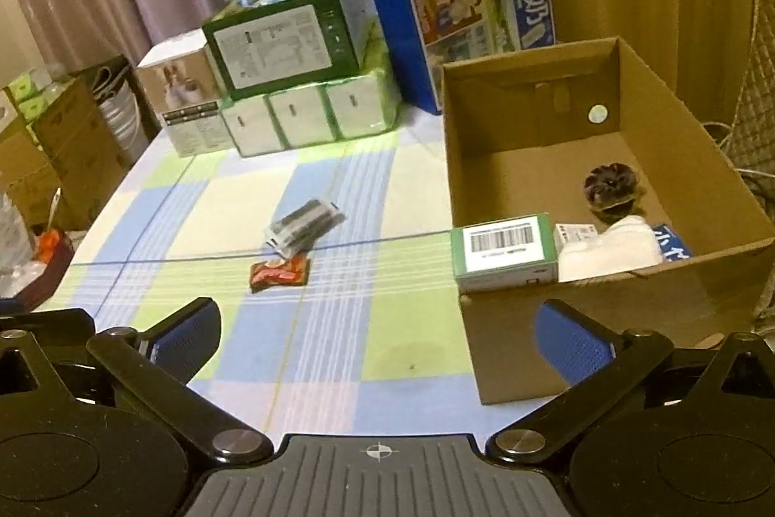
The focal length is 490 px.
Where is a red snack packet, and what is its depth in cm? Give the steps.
Location: (273, 271)
Edge pixels: (249, 277), (309, 268)
Size in pixels = sqrt((309 - 249)**2 + (277 - 268)**2) = 61 px
Physical size ~ 6.6 cm
Distance = focal length * physical size / size in pixels = 490 * 6.6 / 61 = 53.0 cm
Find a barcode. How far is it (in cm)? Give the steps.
Location: (495, 239)
Edge pixels: (470, 244), (532, 232)
Size in pixels = sqrt((532 - 470)**2 + (244 - 232)**2) = 63 px
Physical size ~ 3.4 cm
Distance = focal length * physical size / size in pixels = 490 * 3.4 / 63 = 26.4 cm
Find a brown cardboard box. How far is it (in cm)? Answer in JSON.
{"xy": [524, 143], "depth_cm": 57.2}
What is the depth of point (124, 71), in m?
1.617
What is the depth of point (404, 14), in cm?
61.9
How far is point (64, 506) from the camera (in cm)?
3.7
